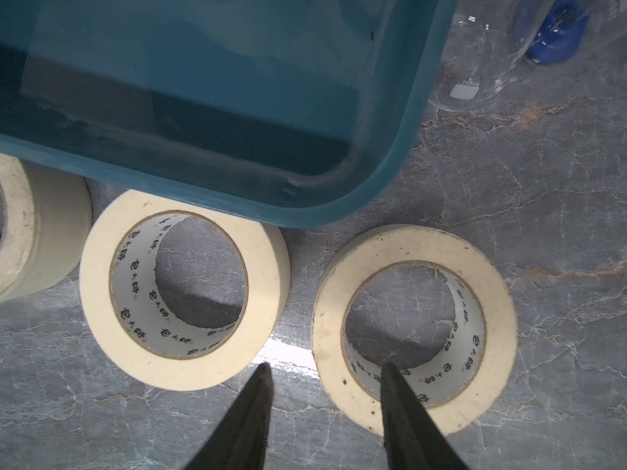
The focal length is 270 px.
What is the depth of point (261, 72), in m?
0.178
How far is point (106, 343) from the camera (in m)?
0.154
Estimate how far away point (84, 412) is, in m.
0.195
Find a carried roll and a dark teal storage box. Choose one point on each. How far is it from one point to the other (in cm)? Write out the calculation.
Carried roll: at (172, 355), depth ~ 15.4 cm
Dark teal storage box: at (250, 110), depth ~ 17.9 cm
Gap across the image ~ 14.8 cm
Depth gap = 17.9 - 15.4 = 2.5 cm
Straight-line distance = sqrt(gap across the image**2 + depth gap**2) = sqrt(14.8**2 + 2.5**2) = 15.0 cm
